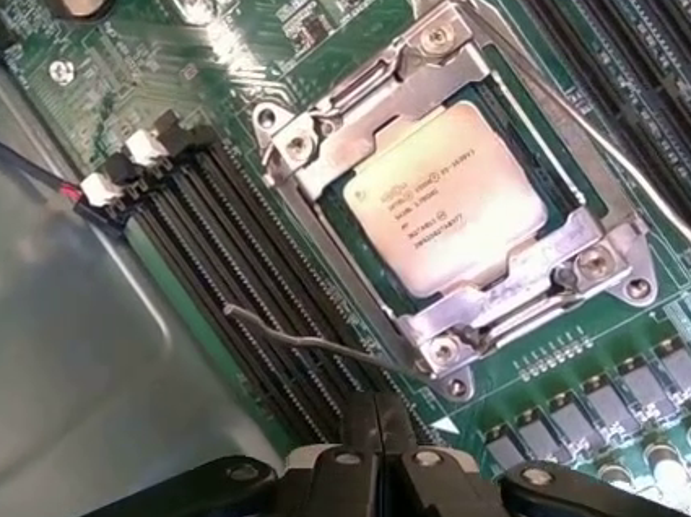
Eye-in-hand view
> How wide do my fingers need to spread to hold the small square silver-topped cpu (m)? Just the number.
0.042
